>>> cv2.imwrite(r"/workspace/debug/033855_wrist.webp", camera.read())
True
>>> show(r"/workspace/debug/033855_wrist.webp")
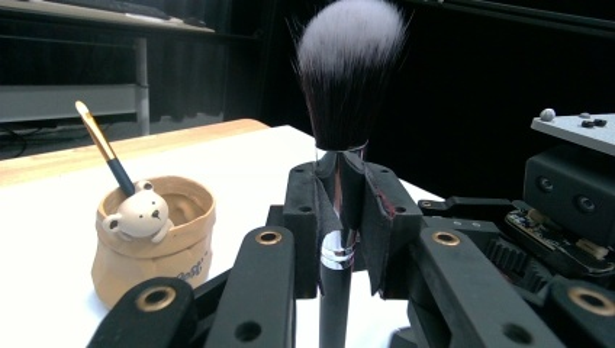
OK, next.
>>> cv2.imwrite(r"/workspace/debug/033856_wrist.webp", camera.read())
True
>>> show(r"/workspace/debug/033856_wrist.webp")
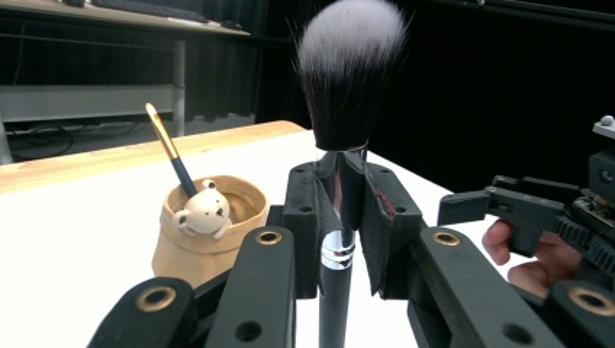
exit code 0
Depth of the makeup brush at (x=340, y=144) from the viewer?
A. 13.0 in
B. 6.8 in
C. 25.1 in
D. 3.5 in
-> D.
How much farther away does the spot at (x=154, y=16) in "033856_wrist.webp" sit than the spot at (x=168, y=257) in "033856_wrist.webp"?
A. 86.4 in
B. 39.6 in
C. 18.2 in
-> B.
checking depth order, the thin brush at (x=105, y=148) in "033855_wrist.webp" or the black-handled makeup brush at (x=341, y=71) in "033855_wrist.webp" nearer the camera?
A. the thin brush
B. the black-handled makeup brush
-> B.
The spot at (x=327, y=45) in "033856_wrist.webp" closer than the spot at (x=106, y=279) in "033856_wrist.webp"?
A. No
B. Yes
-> B.
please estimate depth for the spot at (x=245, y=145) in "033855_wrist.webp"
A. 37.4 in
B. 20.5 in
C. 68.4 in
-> B.
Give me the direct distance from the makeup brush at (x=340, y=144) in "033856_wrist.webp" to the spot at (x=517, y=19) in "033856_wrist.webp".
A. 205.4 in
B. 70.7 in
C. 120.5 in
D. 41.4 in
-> D.
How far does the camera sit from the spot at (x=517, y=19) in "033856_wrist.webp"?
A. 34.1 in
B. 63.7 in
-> A.
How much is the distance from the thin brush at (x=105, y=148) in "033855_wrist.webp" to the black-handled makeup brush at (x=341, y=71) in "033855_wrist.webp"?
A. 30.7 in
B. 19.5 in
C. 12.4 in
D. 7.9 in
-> D.
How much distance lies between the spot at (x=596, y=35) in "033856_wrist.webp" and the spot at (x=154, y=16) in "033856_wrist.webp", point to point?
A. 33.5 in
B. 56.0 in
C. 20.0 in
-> B.
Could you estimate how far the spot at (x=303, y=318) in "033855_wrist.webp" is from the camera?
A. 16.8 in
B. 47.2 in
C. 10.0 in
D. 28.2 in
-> C.
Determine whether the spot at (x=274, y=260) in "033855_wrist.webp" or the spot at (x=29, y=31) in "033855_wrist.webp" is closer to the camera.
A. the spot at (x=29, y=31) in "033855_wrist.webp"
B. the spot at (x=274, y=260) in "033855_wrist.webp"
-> B.
